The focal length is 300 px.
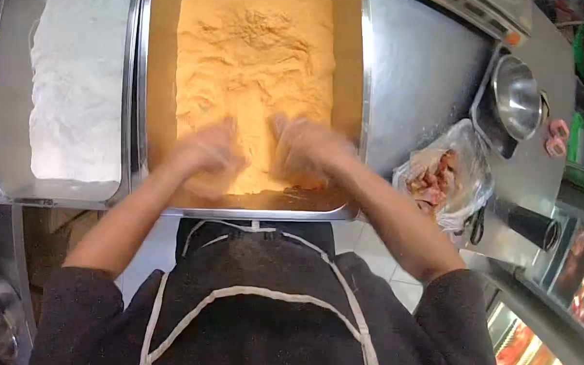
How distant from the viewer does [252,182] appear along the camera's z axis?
19.14 inches

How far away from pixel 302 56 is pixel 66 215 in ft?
2.879

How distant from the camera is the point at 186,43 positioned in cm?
47.2

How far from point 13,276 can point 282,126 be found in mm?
747

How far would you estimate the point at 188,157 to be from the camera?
376 millimetres

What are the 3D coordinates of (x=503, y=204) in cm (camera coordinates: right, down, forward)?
(59.4, 3.8, 67.0)

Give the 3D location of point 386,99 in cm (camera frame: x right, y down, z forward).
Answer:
(19.5, -17.1, 57.1)

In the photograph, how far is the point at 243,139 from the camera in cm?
50.3

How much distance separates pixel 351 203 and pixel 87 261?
355mm

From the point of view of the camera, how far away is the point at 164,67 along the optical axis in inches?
17.96

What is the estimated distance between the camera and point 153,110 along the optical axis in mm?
470

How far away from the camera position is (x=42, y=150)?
0.442 m

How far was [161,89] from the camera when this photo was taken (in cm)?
46.3

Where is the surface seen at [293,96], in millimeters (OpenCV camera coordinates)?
(5, -154, 519)

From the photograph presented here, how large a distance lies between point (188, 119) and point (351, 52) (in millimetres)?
322

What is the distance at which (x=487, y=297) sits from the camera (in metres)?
1.310

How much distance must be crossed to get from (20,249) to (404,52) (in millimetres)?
1007
